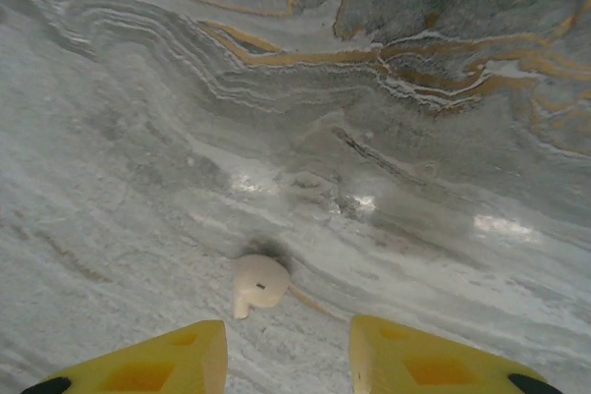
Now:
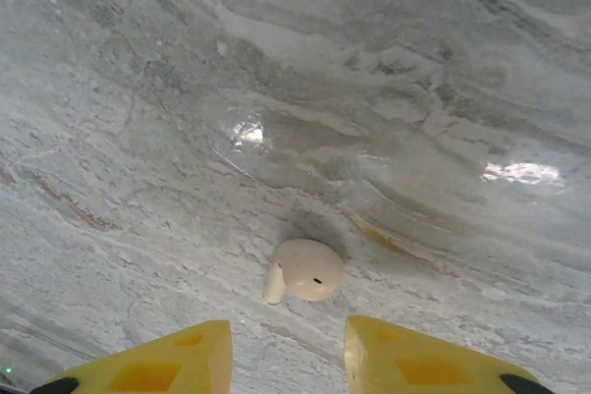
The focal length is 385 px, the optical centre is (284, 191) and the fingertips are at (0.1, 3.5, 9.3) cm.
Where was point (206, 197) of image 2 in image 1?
[178, 262]
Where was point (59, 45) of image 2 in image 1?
[76, 148]
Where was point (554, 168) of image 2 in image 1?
[419, 257]
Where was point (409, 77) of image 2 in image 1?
[316, 190]
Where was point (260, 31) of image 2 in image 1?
[216, 153]
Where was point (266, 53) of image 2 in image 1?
[220, 167]
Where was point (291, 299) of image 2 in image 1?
[244, 346]
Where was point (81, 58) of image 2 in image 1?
[92, 158]
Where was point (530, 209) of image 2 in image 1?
[410, 286]
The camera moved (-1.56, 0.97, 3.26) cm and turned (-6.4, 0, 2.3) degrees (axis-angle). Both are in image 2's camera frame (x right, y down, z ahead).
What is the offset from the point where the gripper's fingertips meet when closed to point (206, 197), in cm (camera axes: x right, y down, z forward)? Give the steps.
Match in image 1: (178, 262)
Lens distortion: small
With the camera's turn undone = (178, 262) rotated by (6.4, 0, -2.3) degrees = (182, 222)
Shift in y = 222 − 197 = 25 px
Pixels from centre = 222 − 191 = 31 px
Depth = (focal length × move down − pixels from centre × move ahead) / shift = (385 × 0.97 − 31 × 3.26) / 25 = (373.45 − 101.06) / 25 = 272.39 / 25 = 10.9 cm
Right of the camera = (x − centre x) × depth / focal length = (206 − 284) × 10.9 / 385 = -2.2 cm
Down from the camera = (y − centre y) × depth / focal length = (197 − 191) × 10.9 / 385 = 0.2 cm
From the fingertips = (right, down, depth) − fingertips = (-2.2, 0.2, 10.9) − (0.1, 3.5, 9.3) = (-2.3, -3.3, 1.6) cm
Between the fingers? no
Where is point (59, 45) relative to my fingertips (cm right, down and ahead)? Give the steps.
Match in image 1: (76, 148)
Lens distortion: small
With the camera's turn undone = (76, 148) rotated by (6.4, 0, -2.3) degrees = (70, 112)
Shift in y = 112 − 45 = 67 px
Pixels from centre = 112 − 191 = -79 px
Depth = (focal length × move down − pixels from centre × move ahead) / shift = (385 × 0.97 − (-79) × 3.26) / 67 = (373.45 − (-257.54)) / 67 = 630.99 / 67 = 9.4 cm
Right of the camera = (x − centre x) × depth / focal length = (59 − 284) × 9.4 / 385 = -5.5 cm
Down from the camera = (y − centre y) × depth / focal length = (45 − 191) × 9.4 / 385 = -3.6 cm
From the fingertips = (right, down, depth) − fingertips = (-5.5, -3.6, 9.4) − (0.1, 3.5, 9.3) = (-5.6, -7.1, 0.1) cm
Between the fingers? no
